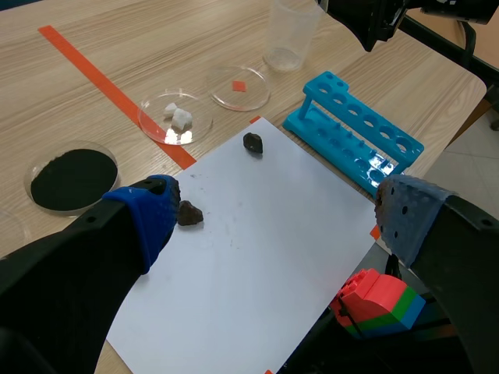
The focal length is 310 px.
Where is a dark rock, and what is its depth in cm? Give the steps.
Pixel: (189, 214)
Opposite edges: (189, 202), (189, 225)
Size in pixels = 225 - 202 = 23 px
Actual size: about 2.4 cm
Distance = focal length * actual size / size in pixels = 310 * 2.4 / 23 = 32.3 cm
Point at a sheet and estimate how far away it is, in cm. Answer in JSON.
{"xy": [257, 258], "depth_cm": 31.2}
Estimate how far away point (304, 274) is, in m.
0.311
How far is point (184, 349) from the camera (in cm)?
25.8
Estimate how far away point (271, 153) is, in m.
0.389
